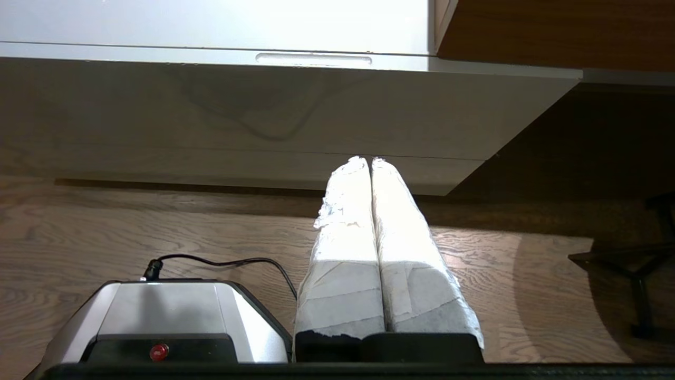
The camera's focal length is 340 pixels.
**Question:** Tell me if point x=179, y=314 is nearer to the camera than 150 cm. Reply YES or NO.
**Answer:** YES

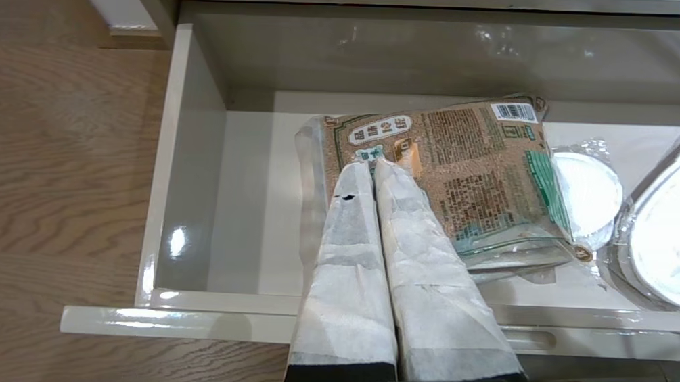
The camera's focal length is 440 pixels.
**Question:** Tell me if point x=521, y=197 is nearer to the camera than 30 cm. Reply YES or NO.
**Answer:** NO

